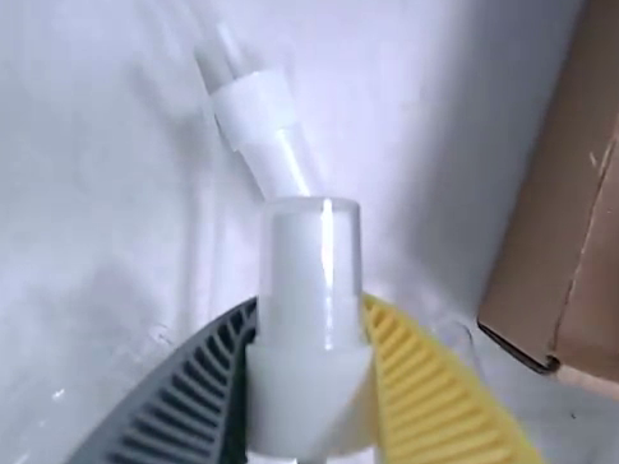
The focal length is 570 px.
What margin of depth does the surface at (x=227, y=166) have over the surface at (x=211, y=367)?
1: 4.4 inches 2: 3.1 inches
Answer: 2
What's the distance from my viewpoint to the surface at (x=299, y=56)?
1: 7.5 inches 2: 3.5 inches
Answer: 1
How far into the scene is the surface at (x=420, y=256), counting from the camera?
1: 4.3 inches 2: 7.5 inches
Answer: 2
